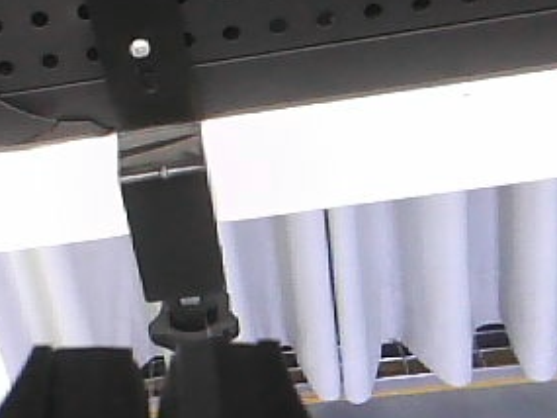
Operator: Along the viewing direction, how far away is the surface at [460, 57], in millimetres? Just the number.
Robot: 350
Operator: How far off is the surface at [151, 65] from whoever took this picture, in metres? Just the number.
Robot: 0.335
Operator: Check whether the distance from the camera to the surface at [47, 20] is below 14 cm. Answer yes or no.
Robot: no
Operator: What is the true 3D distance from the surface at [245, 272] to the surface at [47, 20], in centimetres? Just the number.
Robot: 95.7
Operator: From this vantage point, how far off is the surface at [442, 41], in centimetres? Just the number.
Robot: 34.6
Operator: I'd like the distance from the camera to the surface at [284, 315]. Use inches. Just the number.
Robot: 53.6
